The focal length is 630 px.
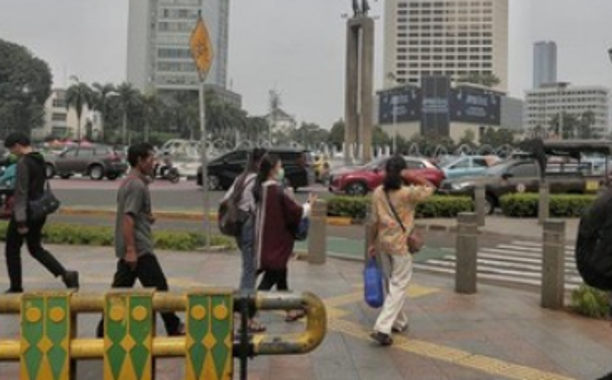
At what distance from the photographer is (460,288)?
7918 millimetres

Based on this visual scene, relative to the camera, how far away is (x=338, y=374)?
483cm

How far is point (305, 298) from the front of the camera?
9.93ft

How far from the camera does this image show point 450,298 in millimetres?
7611

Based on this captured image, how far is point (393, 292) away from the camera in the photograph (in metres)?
5.67

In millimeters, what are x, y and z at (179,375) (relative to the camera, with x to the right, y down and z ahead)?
(-958, 1401, 4746)

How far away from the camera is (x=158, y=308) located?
2.97 meters

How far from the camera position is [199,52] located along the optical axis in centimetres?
911

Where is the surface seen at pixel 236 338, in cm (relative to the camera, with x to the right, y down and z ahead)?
(-35, 74, 312)

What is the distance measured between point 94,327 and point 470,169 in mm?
20148

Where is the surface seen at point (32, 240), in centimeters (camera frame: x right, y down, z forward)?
(-283, 52, 638)

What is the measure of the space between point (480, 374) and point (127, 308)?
3.04 meters

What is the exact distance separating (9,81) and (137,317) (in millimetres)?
78815

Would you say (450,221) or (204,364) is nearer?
(204,364)

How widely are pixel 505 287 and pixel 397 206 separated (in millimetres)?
3975

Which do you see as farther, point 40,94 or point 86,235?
point 40,94

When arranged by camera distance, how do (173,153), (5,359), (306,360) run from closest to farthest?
(5,359) → (306,360) → (173,153)

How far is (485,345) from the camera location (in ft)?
18.7

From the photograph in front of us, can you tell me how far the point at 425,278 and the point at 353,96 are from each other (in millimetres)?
27716

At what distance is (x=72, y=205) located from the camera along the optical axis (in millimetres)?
17753

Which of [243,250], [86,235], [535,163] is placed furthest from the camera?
[535,163]

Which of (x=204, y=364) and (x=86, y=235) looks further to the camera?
(x=86, y=235)

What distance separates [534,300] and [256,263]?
3.68m
